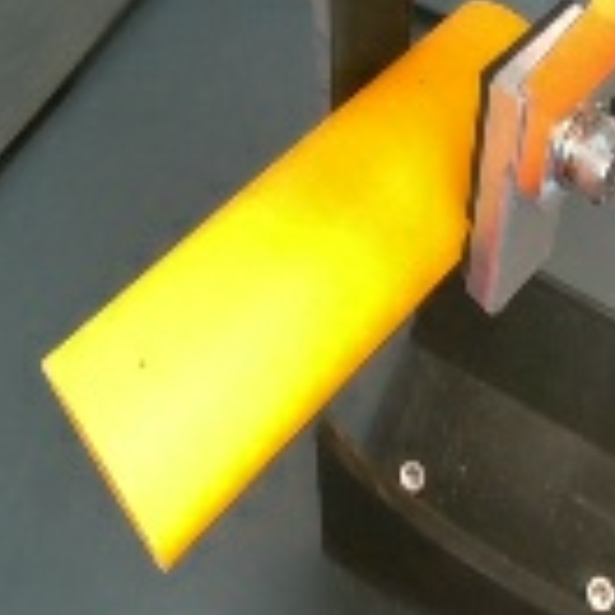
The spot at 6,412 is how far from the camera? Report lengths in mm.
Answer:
I'd say 308 millimeters.
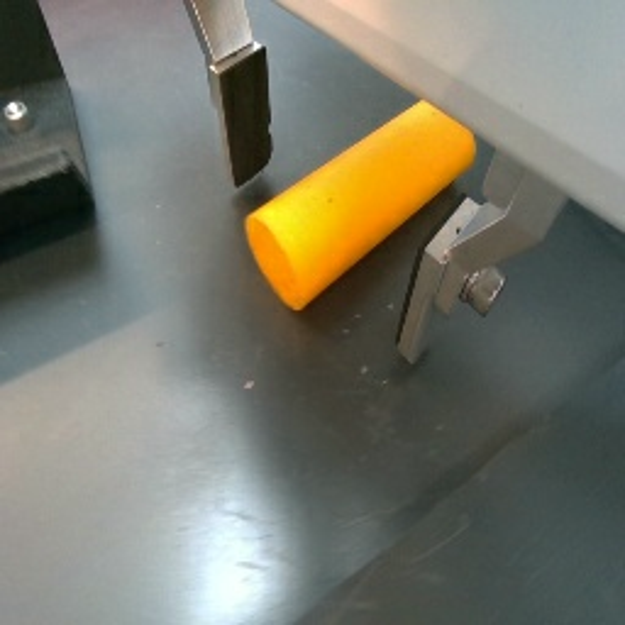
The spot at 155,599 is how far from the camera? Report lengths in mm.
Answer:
I'd say 100 millimeters.
